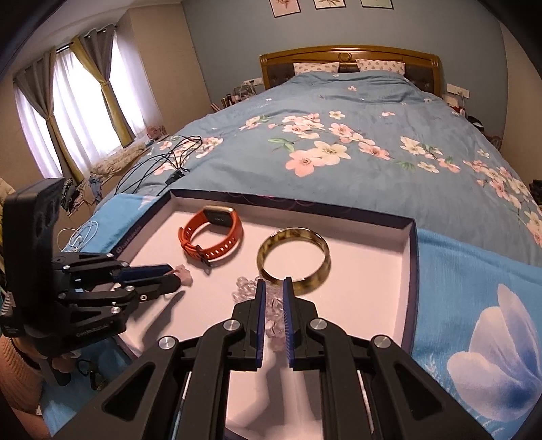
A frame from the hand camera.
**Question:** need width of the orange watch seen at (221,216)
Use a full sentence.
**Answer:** The width across the orange watch seen at (221,216) works out to 6.4 cm.

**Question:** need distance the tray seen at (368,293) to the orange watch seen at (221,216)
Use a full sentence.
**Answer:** The orange watch seen at (221,216) lies at a distance from the tray seen at (368,293) of about 15.8 cm.

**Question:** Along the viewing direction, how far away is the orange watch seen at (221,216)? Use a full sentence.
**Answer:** The range from the camera to the orange watch seen at (221,216) is 21.2 cm.

